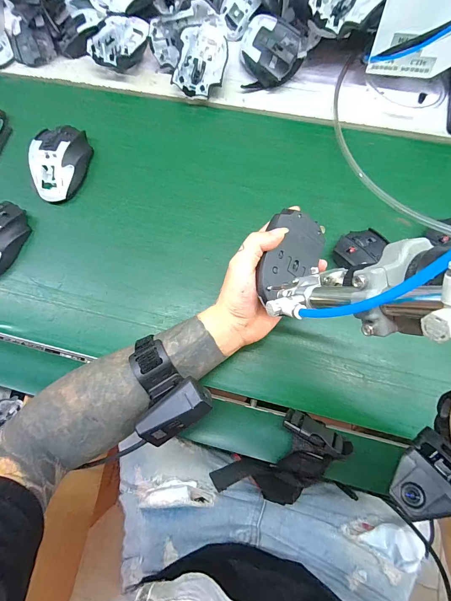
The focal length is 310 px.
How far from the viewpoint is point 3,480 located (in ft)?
0.78

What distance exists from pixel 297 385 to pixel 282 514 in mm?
236

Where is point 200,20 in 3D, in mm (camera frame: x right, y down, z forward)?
(-38, -419, 458)

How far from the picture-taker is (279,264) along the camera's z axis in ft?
0.98

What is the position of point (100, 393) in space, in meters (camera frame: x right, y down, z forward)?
(-0.117, 0.087, 0.286)

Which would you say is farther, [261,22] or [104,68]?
[104,68]

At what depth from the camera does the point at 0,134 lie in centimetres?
47.1

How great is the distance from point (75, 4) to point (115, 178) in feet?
1.07

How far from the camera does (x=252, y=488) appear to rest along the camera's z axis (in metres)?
0.49

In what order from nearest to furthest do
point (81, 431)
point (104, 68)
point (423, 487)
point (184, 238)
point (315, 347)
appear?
point (423, 487) → point (81, 431) → point (315, 347) → point (184, 238) → point (104, 68)

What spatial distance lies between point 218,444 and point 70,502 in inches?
15.05

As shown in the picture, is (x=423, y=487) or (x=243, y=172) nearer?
(x=423, y=487)

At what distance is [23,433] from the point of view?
0.27m

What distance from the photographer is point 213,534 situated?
1.383 feet

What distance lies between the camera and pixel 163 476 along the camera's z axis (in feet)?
1.55

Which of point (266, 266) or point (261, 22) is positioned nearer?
point (266, 266)

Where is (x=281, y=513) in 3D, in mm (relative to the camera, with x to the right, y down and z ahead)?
(84, 316, 453)

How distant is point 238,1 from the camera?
17.78 inches

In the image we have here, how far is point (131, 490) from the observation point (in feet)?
1.58

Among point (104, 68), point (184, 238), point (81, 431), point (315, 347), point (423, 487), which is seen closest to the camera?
point (423, 487)

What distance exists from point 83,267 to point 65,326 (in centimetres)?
8.1

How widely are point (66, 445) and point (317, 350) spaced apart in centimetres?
27.9
